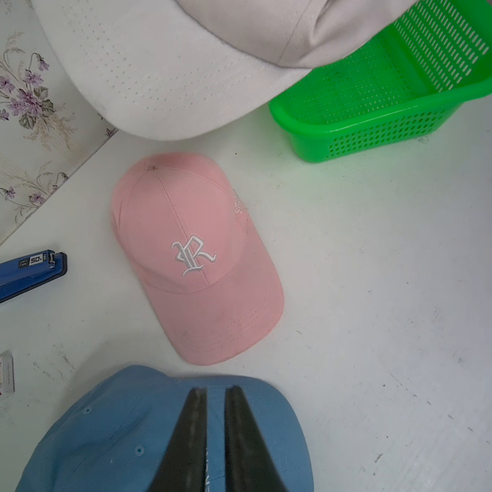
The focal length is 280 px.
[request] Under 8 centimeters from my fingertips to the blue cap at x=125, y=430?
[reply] No
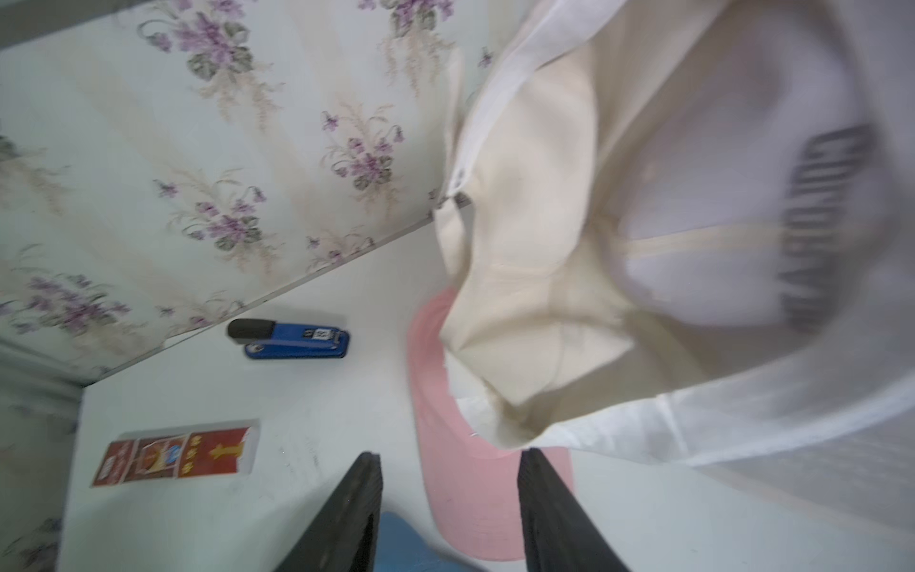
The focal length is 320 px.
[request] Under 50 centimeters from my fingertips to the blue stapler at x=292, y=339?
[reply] Yes
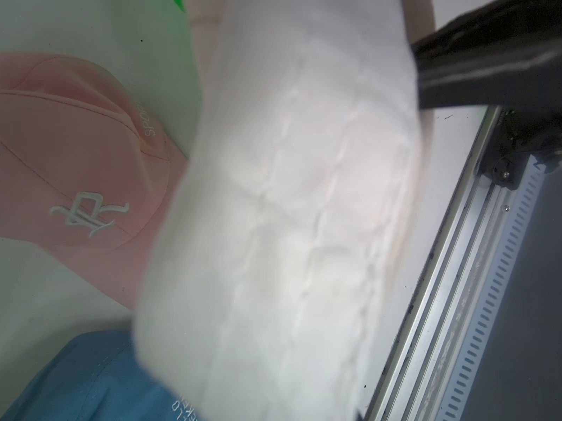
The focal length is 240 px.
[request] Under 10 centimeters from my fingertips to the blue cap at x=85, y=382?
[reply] No
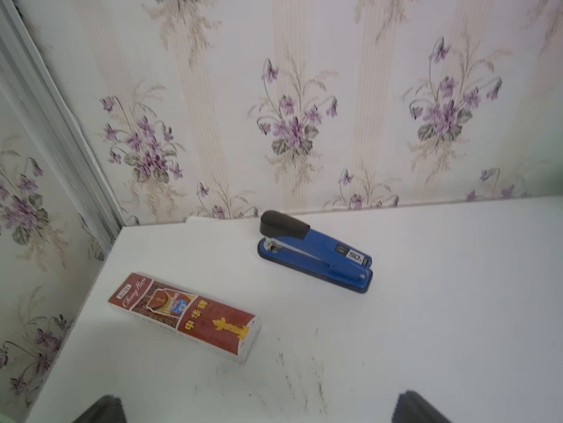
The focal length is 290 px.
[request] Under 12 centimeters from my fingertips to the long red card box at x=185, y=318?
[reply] No
